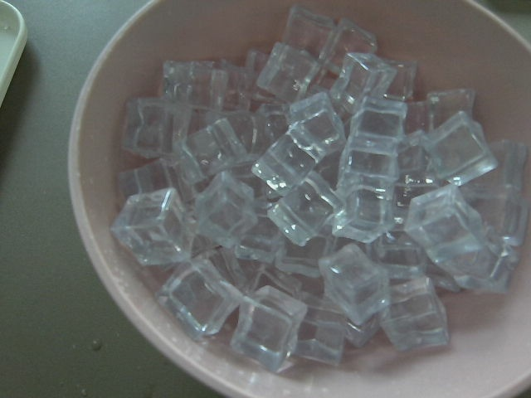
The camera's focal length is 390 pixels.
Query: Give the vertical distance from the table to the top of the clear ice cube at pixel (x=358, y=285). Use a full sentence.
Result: Measured up from the table, the highest point of the clear ice cube at pixel (x=358, y=285) is at 0.058 m.
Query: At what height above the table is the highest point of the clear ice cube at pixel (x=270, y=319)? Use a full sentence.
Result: The top of the clear ice cube at pixel (x=270, y=319) is 0.060 m above the table.
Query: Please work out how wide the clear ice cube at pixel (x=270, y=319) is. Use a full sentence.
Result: To fit around the clear ice cube at pixel (x=270, y=319), the fingers should spread 0.027 m.
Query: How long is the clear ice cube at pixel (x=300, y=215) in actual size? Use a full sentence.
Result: The object referred to as the clear ice cube at pixel (x=300, y=215) is roughly 0.030 m long.
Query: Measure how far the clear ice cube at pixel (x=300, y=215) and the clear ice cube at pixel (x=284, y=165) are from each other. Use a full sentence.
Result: The clear ice cube at pixel (x=300, y=215) and the clear ice cube at pixel (x=284, y=165) sit about 0.025 m from each other.
